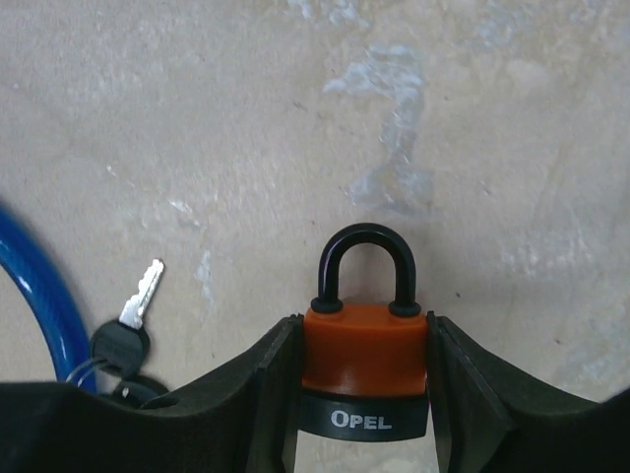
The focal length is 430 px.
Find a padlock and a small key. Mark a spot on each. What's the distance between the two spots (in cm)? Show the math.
Padlock: pixel (363, 379), depth ≈ 14.0 cm
Small key: pixel (120, 342), depth ≈ 17.1 cm
Difference across the image ≈ 9.9 cm
Depth difference = 17.1 - 14.0 = 3.1 cm
Total distance = √(difference across the image² + depth difference²) = √(9.9² + 3.1²) = 10.4 cm
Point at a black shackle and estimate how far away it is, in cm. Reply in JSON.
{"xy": [360, 234], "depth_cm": 14.1}
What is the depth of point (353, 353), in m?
0.138
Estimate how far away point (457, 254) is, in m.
0.158
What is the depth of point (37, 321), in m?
0.176
